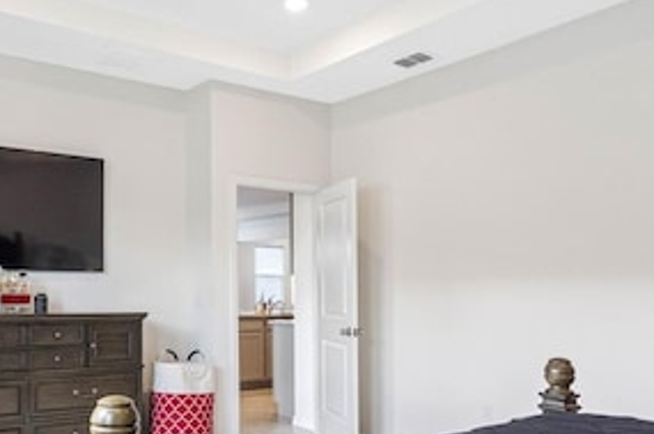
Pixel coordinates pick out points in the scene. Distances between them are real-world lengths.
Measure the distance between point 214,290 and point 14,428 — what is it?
5.35 feet

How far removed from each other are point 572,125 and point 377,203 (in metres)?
1.51

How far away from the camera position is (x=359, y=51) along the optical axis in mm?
4599

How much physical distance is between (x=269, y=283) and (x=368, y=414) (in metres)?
4.67

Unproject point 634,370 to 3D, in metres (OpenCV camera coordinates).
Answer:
(1.58, 0.81, 3.81)

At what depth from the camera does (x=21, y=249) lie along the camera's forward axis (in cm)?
440

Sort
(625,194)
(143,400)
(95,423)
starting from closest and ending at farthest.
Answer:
(95,423)
(625,194)
(143,400)

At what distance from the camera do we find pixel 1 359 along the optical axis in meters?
3.83

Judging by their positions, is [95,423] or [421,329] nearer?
[95,423]

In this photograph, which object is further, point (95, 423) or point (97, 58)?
point (97, 58)

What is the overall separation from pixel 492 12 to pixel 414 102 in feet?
3.69

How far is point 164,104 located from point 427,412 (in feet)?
9.41

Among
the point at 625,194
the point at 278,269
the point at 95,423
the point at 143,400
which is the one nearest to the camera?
the point at 95,423

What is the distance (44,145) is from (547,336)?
11.0ft

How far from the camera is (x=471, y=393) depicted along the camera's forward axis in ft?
14.8

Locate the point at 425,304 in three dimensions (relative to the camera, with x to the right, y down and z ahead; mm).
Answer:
(650, 600, 4857)

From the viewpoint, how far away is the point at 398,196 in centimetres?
512

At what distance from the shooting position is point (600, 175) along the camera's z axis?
4.05m

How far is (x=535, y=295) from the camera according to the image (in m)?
4.27

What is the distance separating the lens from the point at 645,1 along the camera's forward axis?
394 centimetres

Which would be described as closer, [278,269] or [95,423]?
[95,423]

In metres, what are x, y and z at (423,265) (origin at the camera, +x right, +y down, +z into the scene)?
(0.64, 0.34, 4.90)

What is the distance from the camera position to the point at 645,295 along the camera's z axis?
150 inches
